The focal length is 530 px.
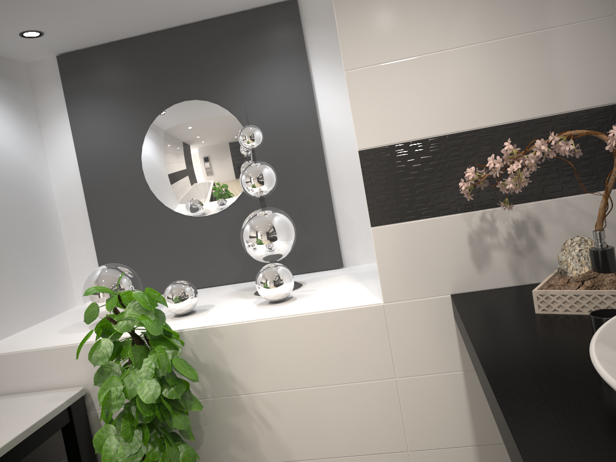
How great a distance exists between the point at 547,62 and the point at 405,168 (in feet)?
1.89

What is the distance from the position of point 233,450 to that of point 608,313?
5.02 feet

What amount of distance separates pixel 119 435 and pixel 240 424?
470 mm

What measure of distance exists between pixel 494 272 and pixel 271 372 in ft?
2.94

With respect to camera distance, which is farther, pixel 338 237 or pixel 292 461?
pixel 338 237

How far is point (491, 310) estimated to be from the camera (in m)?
1.62

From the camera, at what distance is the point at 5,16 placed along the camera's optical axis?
7.50 ft

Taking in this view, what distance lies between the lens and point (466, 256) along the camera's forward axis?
73.5 inches

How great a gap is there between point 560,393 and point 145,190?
238cm

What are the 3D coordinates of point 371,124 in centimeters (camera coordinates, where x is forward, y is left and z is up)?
(188, -22, 31)

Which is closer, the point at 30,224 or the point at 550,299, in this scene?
the point at 550,299

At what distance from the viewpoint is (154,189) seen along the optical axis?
2.89 m

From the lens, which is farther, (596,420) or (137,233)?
(137,233)

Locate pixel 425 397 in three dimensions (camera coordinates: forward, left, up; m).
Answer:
(1.94, -0.43, -0.67)

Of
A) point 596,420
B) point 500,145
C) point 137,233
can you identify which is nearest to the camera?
point 596,420

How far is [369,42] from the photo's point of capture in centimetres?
185

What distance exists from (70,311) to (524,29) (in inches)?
103

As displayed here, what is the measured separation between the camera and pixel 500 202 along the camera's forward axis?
5.80ft

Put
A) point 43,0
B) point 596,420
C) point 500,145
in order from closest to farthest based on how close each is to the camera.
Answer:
1. point 596,420
2. point 500,145
3. point 43,0

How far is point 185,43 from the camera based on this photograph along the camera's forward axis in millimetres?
2797

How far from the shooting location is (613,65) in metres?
1.74

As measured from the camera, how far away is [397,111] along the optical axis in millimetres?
1860

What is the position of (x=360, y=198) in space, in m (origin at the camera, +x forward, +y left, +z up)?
(2.75, -0.27, 0.08)
